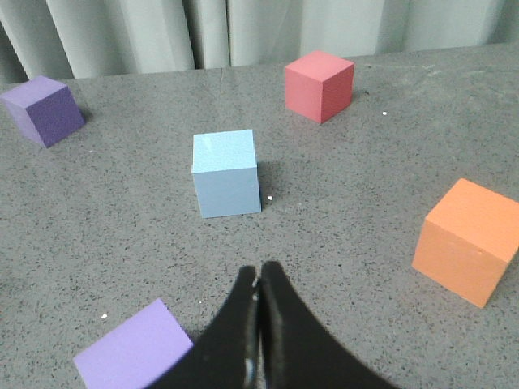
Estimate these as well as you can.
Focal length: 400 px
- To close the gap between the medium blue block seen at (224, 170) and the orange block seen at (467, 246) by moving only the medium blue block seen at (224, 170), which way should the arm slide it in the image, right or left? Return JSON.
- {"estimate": "right"}
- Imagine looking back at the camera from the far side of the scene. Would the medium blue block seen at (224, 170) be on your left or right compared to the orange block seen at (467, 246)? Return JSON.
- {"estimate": "right"}
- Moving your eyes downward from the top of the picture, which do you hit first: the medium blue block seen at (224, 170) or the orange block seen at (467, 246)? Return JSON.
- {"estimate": "the medium blue block"}
